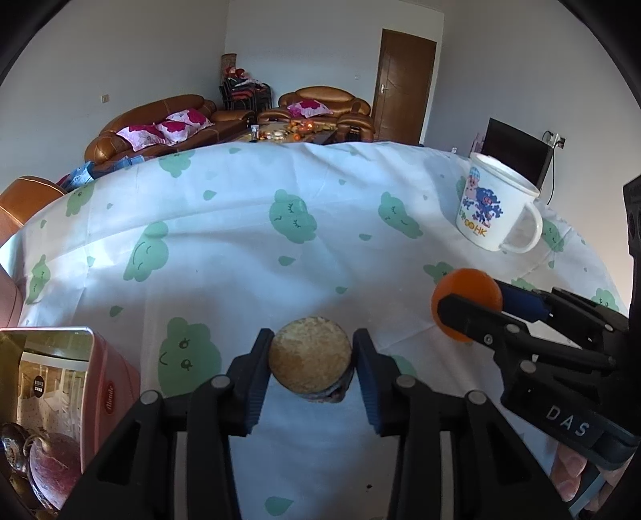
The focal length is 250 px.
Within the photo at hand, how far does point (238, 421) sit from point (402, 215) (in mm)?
269

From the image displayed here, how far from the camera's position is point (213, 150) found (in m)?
0.226

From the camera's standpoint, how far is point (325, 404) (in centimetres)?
12.1

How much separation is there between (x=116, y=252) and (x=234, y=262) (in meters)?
0.131

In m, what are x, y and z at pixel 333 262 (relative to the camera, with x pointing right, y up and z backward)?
(0.016, 0.009, -0.199)

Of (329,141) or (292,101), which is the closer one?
(329,141)

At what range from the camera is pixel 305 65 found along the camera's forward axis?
9.170 ft

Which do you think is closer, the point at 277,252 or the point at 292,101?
the point at 277,252

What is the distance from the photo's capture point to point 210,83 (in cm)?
264.8

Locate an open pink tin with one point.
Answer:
(100, 380)

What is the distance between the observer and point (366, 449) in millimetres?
102

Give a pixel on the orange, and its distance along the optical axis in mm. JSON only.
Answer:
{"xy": [467, 292], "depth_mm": 122}

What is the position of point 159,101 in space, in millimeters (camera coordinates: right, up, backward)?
(-1774, 1982, -1857)

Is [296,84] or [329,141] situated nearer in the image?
[329,141]

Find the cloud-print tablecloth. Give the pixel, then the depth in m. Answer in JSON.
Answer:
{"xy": [240, 240], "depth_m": 0.206}

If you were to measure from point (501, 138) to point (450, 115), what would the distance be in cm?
185.2

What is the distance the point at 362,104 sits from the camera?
111.49 inches

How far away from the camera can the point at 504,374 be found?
6.8cm

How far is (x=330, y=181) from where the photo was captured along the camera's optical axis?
0.252 meters

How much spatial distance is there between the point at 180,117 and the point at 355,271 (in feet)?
9.405
